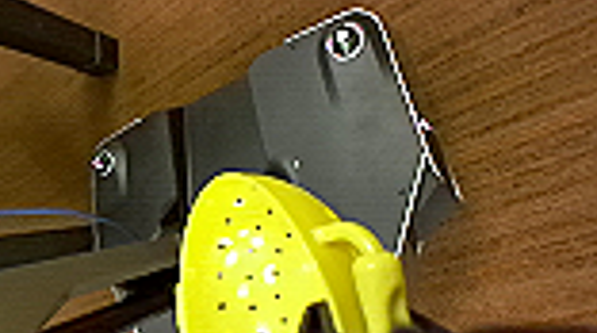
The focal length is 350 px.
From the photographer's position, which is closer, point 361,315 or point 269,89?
point 361,315

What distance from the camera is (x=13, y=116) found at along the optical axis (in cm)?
124.2

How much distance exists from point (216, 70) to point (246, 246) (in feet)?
2.555

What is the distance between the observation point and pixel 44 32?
36.45 inches

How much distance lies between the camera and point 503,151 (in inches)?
25.23

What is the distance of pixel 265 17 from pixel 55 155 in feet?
2.798

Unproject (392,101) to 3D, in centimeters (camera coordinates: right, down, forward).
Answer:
(12.5, -8.7, 45.7)

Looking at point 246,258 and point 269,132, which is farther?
point 269,132

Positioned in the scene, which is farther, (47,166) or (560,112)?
(47,166)

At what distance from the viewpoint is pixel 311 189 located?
0.486 meters

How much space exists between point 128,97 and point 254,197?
989 mm

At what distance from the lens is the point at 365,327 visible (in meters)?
0.128

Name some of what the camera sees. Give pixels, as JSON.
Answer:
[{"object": "yellow bowl", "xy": [273, 266]}]

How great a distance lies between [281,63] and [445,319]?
0.599 m

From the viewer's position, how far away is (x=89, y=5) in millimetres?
1073

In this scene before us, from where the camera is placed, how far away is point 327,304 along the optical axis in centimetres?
12.9

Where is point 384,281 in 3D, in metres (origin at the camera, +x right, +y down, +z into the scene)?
(0.030, 0.041, 0.121)

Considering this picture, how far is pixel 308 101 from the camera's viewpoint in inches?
20.34
